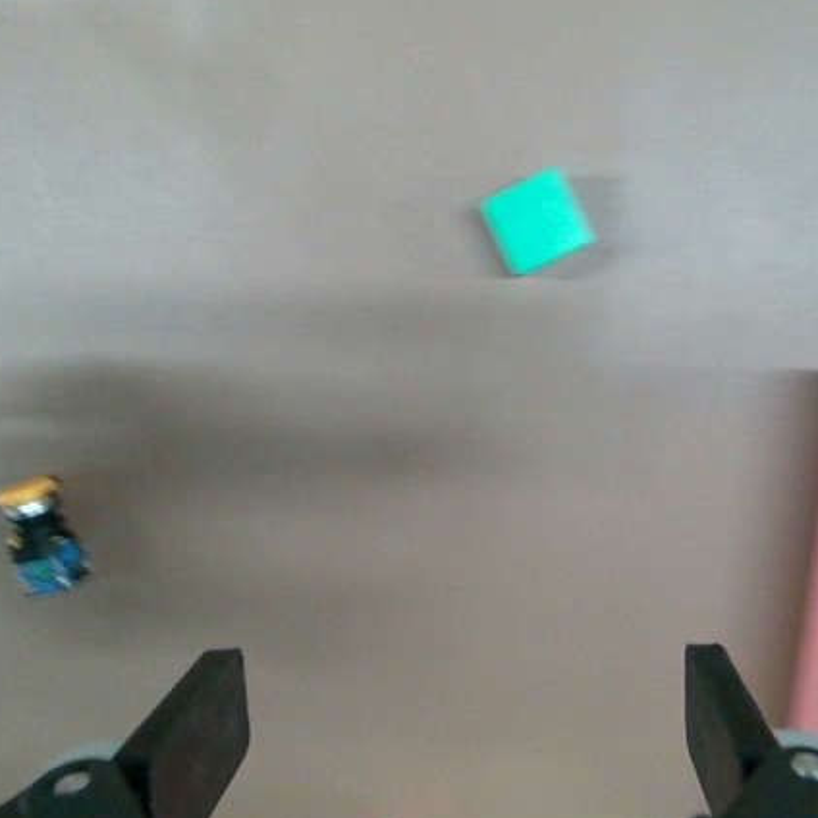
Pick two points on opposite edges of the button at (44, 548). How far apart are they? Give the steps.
True size ~ 8.2 cm
Edge pixels: (19, 482), (61, 590)
Size in pixels = sqrt((61 - 19)**2 + (590 - 482)**2) = 116 px
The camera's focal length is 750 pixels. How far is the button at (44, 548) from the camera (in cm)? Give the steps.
Depth = focal length * true size / size in pixels = 750 * 8.2 / 116 = 53.0 cm
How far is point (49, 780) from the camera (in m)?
0.102
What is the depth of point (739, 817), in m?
0.092
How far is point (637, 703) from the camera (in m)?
0.537
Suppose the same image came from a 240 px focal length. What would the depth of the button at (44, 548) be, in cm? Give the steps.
Depth = focal length * true size / size in pixels = 240 * 8.2 / 116 = 17.0 cm
